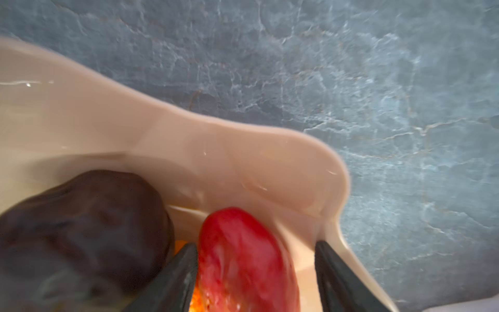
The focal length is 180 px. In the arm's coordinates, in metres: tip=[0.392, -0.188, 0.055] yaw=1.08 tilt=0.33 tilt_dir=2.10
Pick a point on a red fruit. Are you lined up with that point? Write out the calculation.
Red fruit: pixel (243, 257)
Going straight down, the gripper lands at: (250, 255)
Offset right in the image ~ -0.005 m
Offset up in the image ~ 0.003 m
Image right, in the arm's axes = (cos(yaw), sin(yaw)) = (cos(1.08), sin(1.08)) = (0.471, 0.882)
Image up, in the arm's axes = (-sin(yaw), cos(yaw)) = (-0.882, 0.471)
Move = offset right * image right + offset up * image up = -0.005 * (0.471, 0.882) + 0.003 * (-0.882, 0.471) = (-0.005, -0.003) m
New position = tip + move = (0.392, -0.188) + (-0.005, -0.003) = (0.387, -0.191) m
Distance to move = sqrt((-0.005)**2 + (-0.003)**2) = 0.006 m
Lined up (within 0.02 m)? 0.006 < 0.02, so yes
